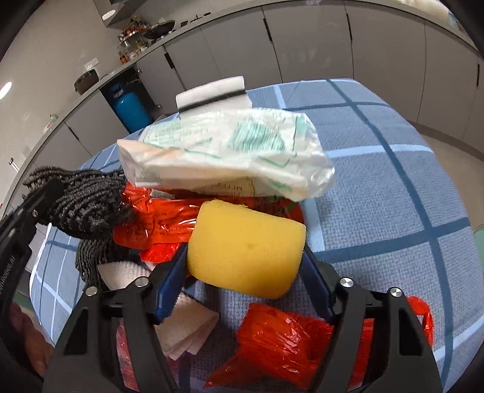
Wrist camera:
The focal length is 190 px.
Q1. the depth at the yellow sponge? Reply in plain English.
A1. In camera coordinates, the yellow sponge has a depth of 4.1 inches.

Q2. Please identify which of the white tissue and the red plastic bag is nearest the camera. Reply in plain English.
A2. Between the red plastic bag and the white tissue, the nearer to the camera turns out to be the white tissue.

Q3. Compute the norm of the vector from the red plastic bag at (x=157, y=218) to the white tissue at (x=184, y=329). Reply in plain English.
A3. Measured in 3D, the distance from the red plastic bag to the white tissue is 3.5 inches.

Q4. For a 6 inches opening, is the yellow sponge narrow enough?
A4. yes

